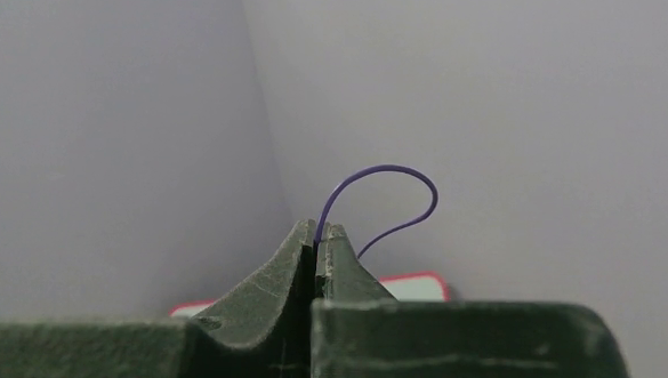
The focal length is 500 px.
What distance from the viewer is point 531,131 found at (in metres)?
0.53

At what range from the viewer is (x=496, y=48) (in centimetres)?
52.2

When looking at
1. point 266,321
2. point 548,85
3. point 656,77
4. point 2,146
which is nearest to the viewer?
point 266,321

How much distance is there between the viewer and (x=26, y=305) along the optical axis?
644 millimetres

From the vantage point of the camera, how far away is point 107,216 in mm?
696

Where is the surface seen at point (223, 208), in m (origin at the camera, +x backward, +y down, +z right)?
(-0.838, 0.032, -0.186)

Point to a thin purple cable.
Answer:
(386, 168)

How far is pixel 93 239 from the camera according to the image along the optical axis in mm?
688

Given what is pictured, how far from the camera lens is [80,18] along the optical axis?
61.4 centimetres

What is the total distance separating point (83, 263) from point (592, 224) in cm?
64.5

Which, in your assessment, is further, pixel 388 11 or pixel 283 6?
pixel 283 6

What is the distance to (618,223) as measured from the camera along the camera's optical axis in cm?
50.7

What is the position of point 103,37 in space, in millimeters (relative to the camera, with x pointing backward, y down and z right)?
(-638, -198, -300)

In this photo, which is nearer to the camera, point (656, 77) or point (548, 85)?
point (656, 77)

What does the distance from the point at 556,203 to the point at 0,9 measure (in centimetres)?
66.3

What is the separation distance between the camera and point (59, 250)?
2.161 ft

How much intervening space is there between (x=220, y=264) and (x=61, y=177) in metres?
0.31

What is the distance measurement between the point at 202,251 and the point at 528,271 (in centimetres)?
50.5
